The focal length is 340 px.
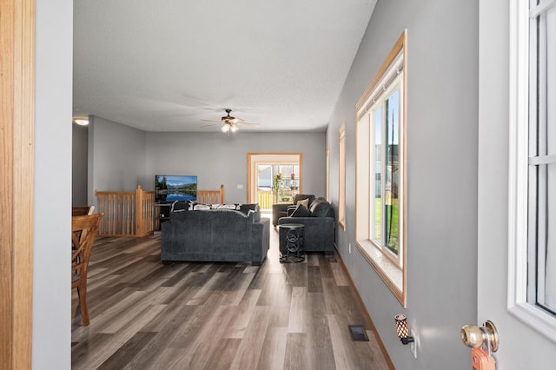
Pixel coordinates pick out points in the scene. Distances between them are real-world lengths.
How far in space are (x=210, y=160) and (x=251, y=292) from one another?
6.38 metres

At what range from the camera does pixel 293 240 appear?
5.57 m

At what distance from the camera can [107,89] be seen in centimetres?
549

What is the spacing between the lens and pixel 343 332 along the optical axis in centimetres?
277

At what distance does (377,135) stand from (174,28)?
88.3 inches

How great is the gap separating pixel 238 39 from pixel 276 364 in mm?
2983

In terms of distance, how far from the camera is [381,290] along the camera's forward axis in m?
2.48

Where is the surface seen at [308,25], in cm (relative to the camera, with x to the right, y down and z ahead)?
(29, -149, 320)

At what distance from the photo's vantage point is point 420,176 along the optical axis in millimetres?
1670

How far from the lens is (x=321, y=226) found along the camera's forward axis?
19.3 feet

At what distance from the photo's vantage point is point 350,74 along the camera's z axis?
4.34 meters

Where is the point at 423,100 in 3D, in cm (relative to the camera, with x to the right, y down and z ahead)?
(69, -40, 163)

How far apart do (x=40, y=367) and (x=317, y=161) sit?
348 inches

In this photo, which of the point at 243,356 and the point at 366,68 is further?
the point at 366,68

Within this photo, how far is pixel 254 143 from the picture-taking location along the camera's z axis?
963 cm

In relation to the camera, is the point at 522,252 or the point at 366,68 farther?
the point at 366,68

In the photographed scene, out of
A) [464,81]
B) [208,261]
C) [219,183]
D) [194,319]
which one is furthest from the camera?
[219,183]

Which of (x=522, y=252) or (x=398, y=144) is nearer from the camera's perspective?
(x=522, y=252)

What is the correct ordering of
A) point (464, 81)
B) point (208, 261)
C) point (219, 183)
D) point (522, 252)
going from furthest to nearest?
point (219, 183) → point (208, 261) → point (464, 81) → point (522, 252)

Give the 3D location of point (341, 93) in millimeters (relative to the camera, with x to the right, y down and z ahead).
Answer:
(990, -1421, 5309)

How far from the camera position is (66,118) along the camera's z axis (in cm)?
116

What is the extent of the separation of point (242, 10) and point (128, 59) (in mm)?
1921

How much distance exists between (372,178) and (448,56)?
236cm
